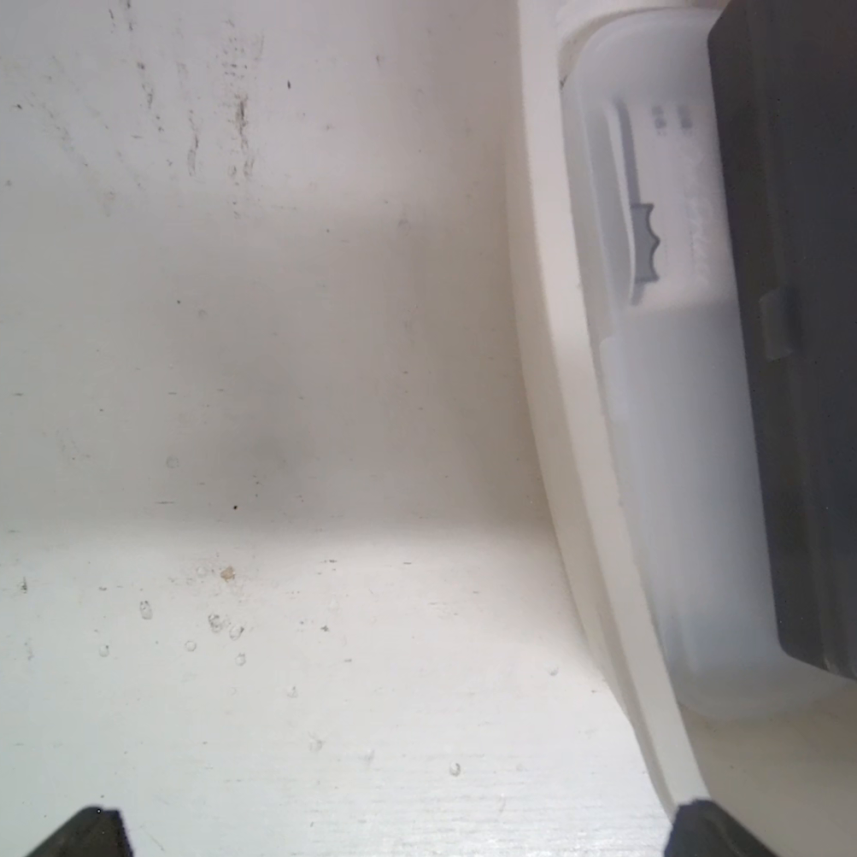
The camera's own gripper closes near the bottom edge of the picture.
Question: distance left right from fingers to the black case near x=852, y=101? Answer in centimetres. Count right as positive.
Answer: +12.9

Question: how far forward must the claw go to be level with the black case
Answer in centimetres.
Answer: 13.4

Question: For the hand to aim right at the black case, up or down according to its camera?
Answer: up

